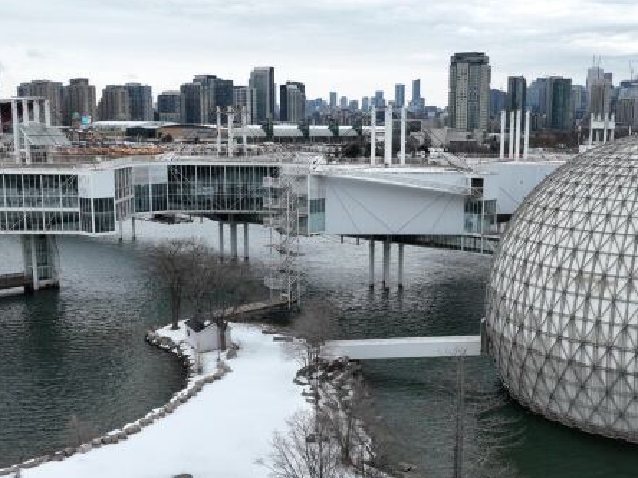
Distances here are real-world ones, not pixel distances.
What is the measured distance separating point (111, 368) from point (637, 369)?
36060 mm

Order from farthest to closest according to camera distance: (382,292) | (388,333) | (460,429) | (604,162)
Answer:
1. (382,292)
2. (388,333)
3. (604,162)
4. (460,429)

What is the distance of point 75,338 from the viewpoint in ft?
209

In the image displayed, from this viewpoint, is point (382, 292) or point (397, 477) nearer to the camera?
point (397, 477)

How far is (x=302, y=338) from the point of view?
57.6 metres

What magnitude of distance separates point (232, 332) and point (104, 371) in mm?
10546

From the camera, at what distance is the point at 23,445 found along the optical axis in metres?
43.1

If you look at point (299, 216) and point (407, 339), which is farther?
point (299, 216)

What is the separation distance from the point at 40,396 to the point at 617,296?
3666cm

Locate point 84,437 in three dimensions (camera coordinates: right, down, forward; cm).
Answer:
(-1291, 1096, 4251)

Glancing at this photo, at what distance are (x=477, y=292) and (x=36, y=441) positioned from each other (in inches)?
1866

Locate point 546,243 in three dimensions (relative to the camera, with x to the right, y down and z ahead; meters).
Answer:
(13.64, 0.26, 44.50)

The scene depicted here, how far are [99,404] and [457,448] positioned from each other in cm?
2758

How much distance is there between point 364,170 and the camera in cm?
7153

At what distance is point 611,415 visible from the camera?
40934mm

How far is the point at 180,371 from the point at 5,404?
1135cm

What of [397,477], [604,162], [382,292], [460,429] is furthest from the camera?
[382,292]

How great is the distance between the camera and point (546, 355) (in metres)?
42.6

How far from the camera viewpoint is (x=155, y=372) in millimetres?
54515

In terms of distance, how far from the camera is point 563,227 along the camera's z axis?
4424cm

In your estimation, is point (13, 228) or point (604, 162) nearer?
point (604, 162)

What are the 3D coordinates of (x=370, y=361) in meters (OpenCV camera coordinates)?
(3.82, 9.10, 55.98)

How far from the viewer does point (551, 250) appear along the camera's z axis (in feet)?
144
